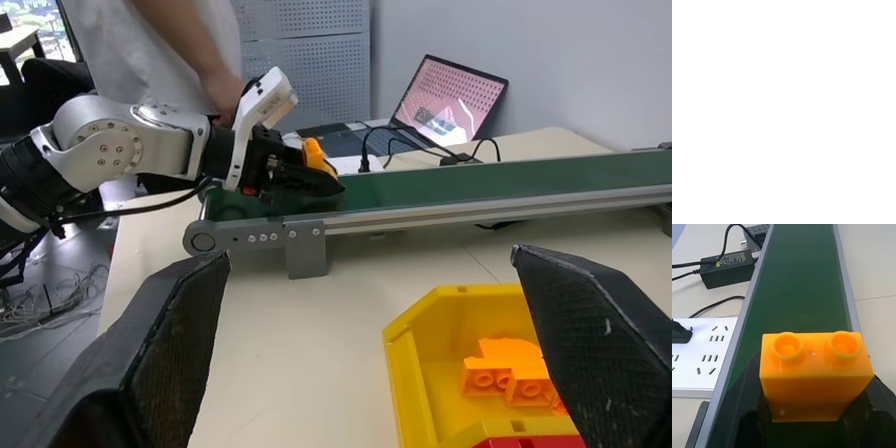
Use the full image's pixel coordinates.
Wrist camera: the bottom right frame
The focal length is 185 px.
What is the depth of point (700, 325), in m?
0.23
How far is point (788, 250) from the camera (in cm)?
21.7
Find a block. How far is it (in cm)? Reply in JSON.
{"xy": [815, 373], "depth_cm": 5.9}
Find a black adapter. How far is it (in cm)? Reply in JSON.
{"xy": [728, 263], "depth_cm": 30.3}
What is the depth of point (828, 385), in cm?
6.3
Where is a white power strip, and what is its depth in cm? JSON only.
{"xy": [679, 356], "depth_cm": 19.7}
